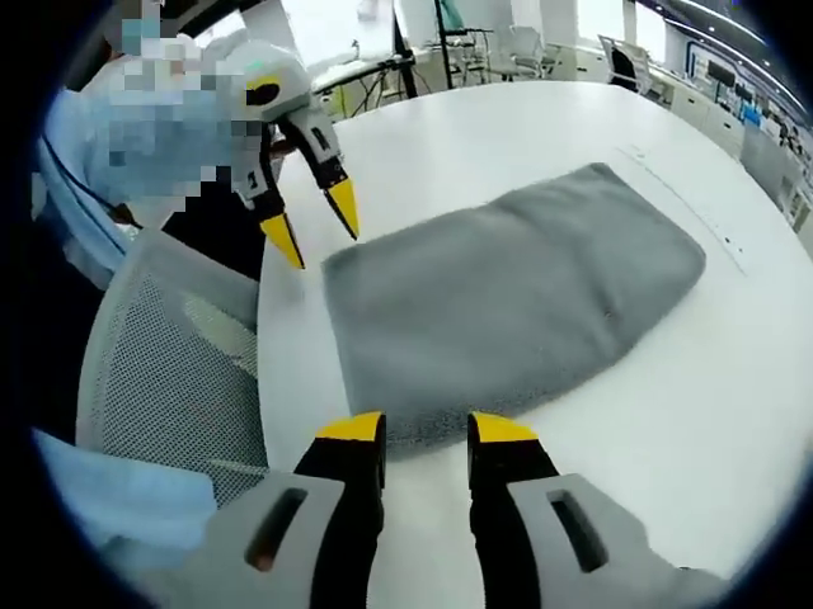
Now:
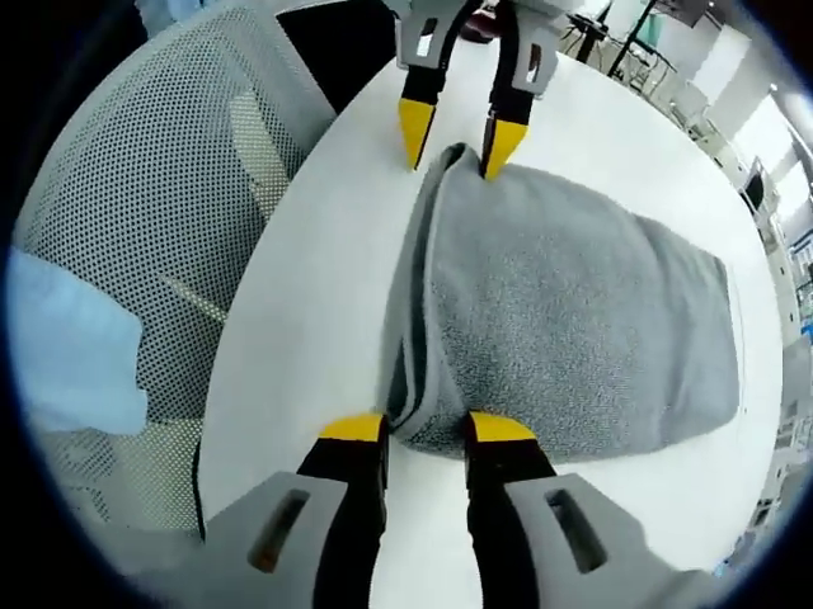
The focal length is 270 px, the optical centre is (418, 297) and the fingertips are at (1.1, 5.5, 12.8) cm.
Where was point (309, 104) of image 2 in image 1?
[236, 288]
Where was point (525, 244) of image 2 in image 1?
[402, 295]
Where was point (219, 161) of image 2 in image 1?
[204, 354]
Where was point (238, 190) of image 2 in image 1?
[226, 368]
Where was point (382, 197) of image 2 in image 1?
[308, 316]
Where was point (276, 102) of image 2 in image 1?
[215, 296]
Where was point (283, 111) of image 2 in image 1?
[223, 300]
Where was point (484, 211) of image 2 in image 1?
[362, 288]
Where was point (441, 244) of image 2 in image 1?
[347, 335]
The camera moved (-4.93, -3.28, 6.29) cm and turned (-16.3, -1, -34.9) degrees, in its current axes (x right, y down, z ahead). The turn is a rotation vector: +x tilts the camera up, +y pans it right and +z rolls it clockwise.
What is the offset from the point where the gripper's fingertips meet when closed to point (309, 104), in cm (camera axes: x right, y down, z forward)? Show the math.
Same point in image 1: (236, 288)
Lens distortion: too large to triangulate
Depth by eye ~ 17.0 cm
Right of the camera ~ -9.2 cm
Down from the camera ~ -16.3 cm
From the fingertips = (right, down, depth) - fingertips = (-9.2, -16.3, 17.0) - (1.1, 5.5, 12.8) = (-10.3, -21.8, 4.2) cm
Between the fingers? no
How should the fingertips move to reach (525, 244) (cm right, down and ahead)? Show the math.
Same point in image 1: (402, 295)
Lens distortion: too large to triangulate
Depth by eye ~ 14.5 cm
Right of the camera ~ 6.2 cm
Down from the camera ~ -3.1 cm
From the fingertips = (right, down, depth) - fingertips = (6.2, -3.1, 14.5) - (1.1, 5.5, 12.8) = (5.1, -8.6, 1.7) cm
Between the fingers? no
